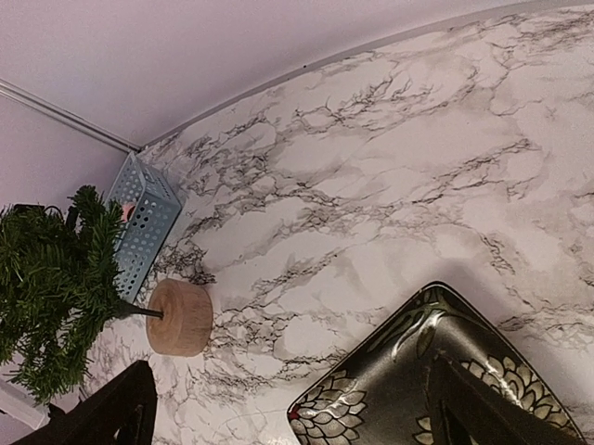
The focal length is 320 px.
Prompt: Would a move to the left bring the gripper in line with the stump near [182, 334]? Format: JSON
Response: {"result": true}

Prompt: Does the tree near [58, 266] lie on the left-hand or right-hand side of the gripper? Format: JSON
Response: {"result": "left"}

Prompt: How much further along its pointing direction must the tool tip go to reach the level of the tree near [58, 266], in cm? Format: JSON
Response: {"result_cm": 14.4}

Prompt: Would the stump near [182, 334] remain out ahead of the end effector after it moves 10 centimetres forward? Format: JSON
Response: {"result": true}

